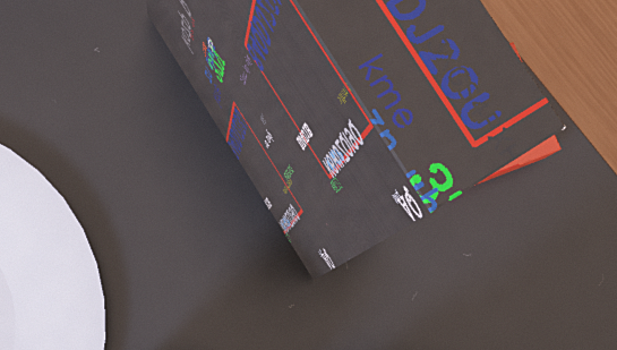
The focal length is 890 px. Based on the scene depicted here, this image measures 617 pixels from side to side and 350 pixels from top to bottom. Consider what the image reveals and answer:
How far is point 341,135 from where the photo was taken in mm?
327

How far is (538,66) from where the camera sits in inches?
57.52

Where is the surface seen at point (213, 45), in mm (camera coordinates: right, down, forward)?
(-47, -63, 439)

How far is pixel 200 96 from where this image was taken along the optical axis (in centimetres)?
54.8

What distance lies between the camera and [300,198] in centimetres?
44.9

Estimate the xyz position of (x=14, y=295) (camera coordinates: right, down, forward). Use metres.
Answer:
(-0.171, 0.070, 0.512)

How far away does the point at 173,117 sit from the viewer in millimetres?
551

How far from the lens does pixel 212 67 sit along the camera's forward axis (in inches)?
18.47

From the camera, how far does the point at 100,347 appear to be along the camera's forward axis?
500 mm

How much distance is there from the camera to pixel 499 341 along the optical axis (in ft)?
1.807

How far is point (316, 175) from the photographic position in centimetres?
39.3

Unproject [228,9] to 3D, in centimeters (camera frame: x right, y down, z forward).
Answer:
(-3.4, -6.9, 37.5)
